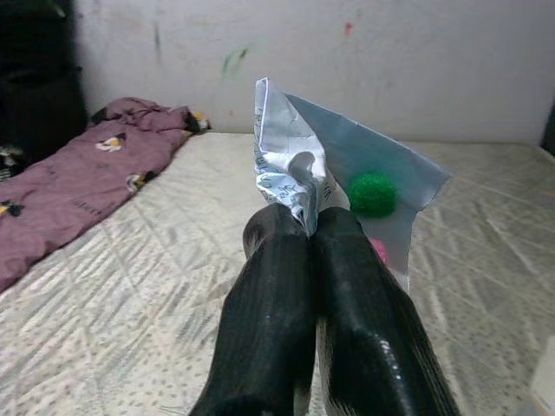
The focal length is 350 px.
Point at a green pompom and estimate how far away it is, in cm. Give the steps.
Location: (373, 192)
Endpoints: (372, 173), (372, 217)
Apparent size = 217 - 173 = 44 px
Actual size: about 1.7 cm
Distance from the camera = focal length * actual size / apparent size = 350 * 1.7 / 44 = 13.5 cm
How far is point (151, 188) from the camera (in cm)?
100.7
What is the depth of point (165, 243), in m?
0.773
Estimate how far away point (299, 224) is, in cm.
8.3
